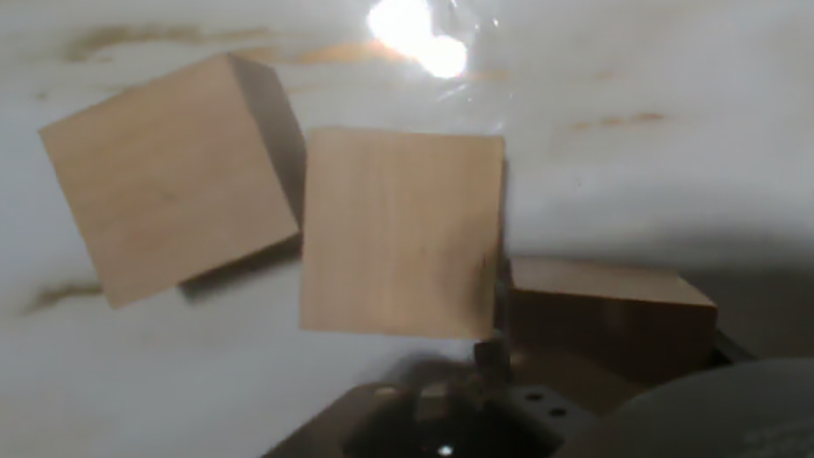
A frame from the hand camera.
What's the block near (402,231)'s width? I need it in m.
Roughly 0.047 metres.
